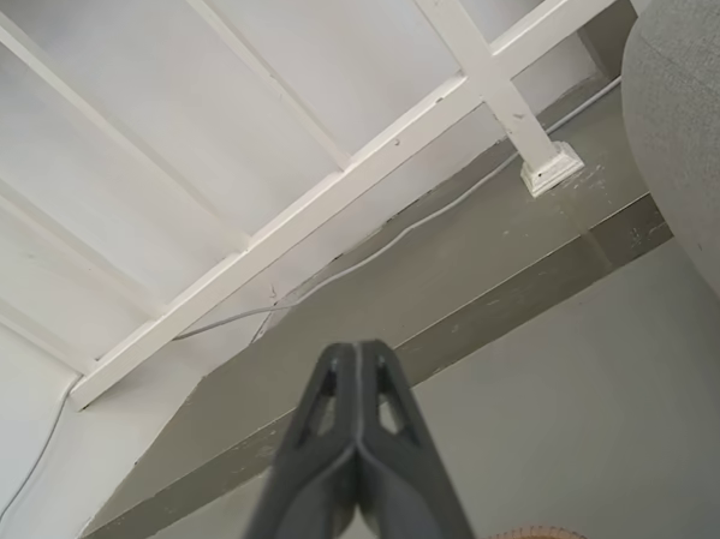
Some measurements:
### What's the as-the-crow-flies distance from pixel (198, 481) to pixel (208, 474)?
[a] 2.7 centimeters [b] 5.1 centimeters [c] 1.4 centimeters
[a] 2.7 centimeters

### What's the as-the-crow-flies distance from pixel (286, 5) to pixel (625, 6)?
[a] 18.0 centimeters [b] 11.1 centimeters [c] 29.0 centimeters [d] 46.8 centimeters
[d] 46.8 centimeters

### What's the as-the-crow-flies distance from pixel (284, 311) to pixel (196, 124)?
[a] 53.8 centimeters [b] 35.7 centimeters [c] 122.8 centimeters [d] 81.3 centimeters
[b] 35.7 centimeters

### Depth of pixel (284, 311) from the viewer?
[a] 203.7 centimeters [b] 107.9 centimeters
[b] 107.9 centimeters

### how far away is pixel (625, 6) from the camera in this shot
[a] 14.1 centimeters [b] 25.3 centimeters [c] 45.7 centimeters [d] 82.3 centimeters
[d] 82.3 centimeters

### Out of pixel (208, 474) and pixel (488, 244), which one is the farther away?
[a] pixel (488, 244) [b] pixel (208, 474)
[b] pixel (208, 474)

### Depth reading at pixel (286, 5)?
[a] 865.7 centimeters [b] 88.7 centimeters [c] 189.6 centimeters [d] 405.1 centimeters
[b] 88.7 centimeters

